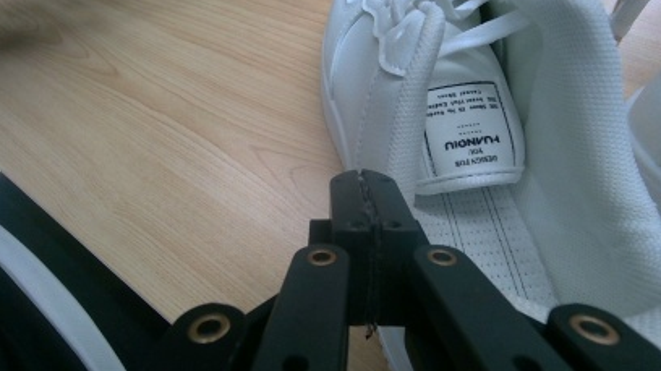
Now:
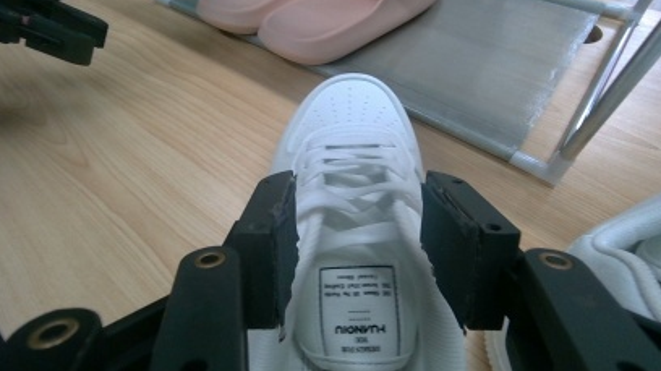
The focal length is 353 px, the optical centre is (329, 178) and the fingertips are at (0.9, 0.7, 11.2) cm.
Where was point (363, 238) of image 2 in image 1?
[470, 43]
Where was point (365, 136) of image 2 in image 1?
out of view
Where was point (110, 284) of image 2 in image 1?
[169, 173]
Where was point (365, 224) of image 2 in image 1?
[471, 27]
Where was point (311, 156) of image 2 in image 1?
out of view
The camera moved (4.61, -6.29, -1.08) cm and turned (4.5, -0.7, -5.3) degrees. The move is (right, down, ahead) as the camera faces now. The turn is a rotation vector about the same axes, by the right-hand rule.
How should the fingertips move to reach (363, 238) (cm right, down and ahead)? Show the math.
Match in image 1: (470, 43)
Lens distortion: small
Without the rotation = (470, 43) rotated by (-4.5, 0.7, 5.3) degrees = (482, 87)
Shift in y = 87 − 238 = -151 px
Pixels from centre = 87 − 178 = -91 px
Depth = (focal length × move down − pixels from centre × move ahead) ÷ shift = (353 × (-6.29) − (-91) × (-1.08)) ÷ (-151) = (-2220.37 − 98.28) ÷ (-151) = -2318.65 ÷ (-151) = 15.4 cm
Right of the camera = (x − centre x) × depth ÷ focal length = (363 − 329) × 15.4 ÷ 353 = 1.5 cm
Down from the camera = (y − centre y) × depth ÷ focal length = (238 − 178) × 15.4 ÷ 353 = 2.6 cm
From the fingertips = (right, down, depth) − fingertips = (1.5, 2.6, 15.4) − (0.9, 0.7, 11.2) = (0.6, 1.9, 4.2) cm
Between the fingers? no
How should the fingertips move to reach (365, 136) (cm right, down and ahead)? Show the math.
Match in image 1: out of view, so can't triangulate
Estimated depth ≈ 19.4 cm
Right of the camera = (x − centre x) × depth ÷ focal length = (365 − 329) × 19.4 ÷ 353 = 2.0 cm
Down from the camera = (y − centre y) × depth ÷ focal length = (136 − 178) × 19.4 ÷ 353 = -2.3 cm
From the fingertips = (right, down, depth) − fingertips = (2.0, -2.3, 19.4) − (0.9, 0.7, 11.2) = (1.1, -3.0, 8.2) cm
Between the fingers? no
